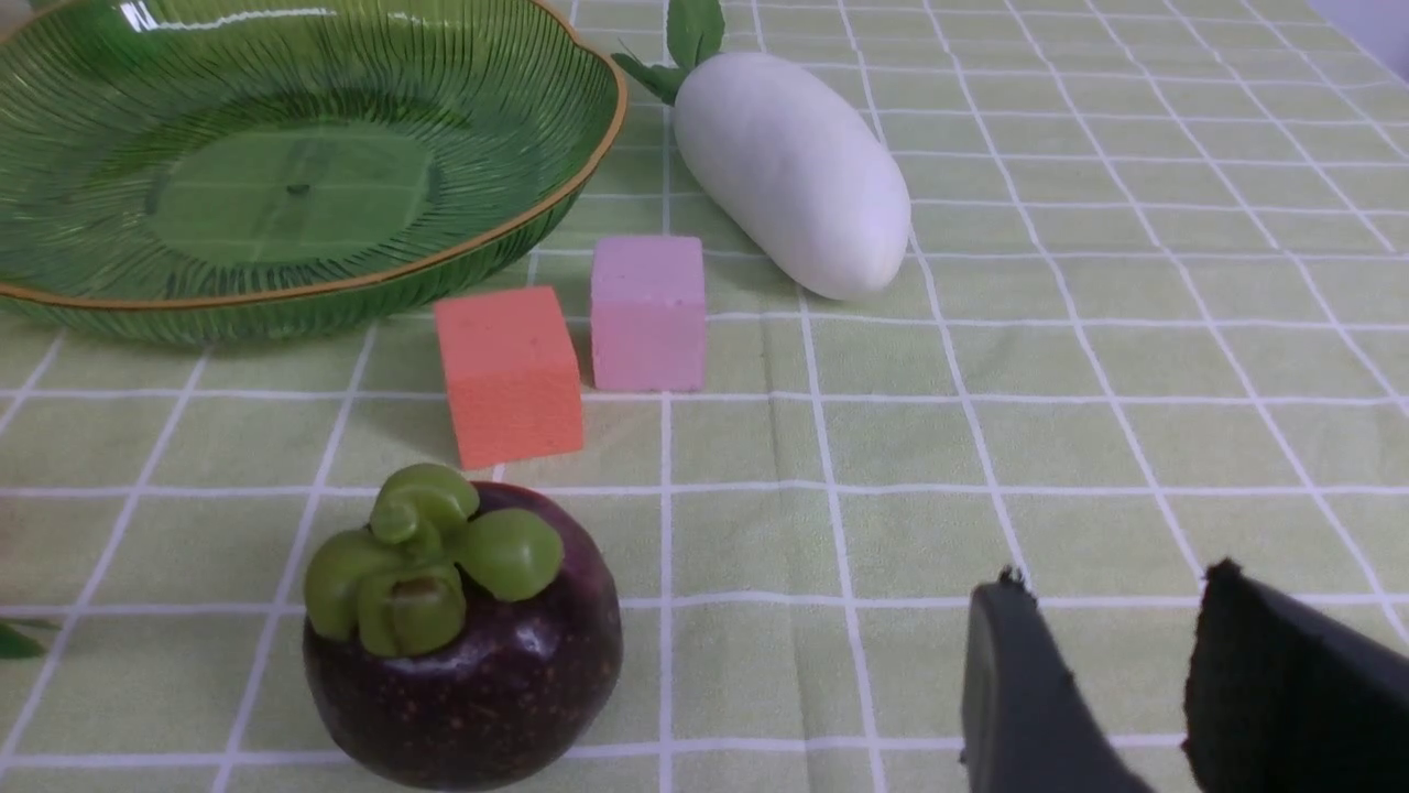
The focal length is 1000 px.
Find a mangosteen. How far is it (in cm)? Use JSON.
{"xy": [462, 626], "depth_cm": 18.8}
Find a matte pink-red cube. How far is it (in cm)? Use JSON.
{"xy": [647, 268], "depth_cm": 29.8}
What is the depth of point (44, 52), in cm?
38.5
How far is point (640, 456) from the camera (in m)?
0.292
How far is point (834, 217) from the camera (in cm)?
31.7
